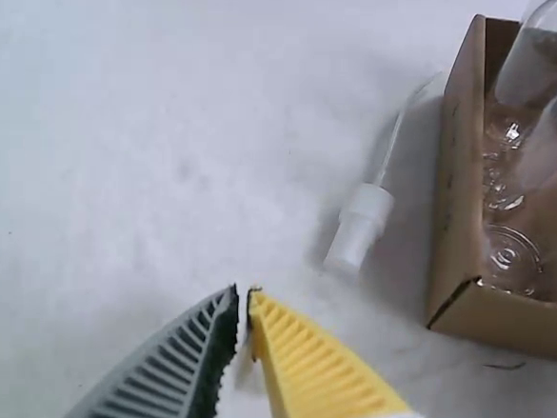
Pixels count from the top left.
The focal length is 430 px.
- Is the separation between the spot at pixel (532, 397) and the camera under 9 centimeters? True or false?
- false
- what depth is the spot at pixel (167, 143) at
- 23.9 centimeters
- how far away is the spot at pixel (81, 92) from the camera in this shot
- 26.3 centimeters
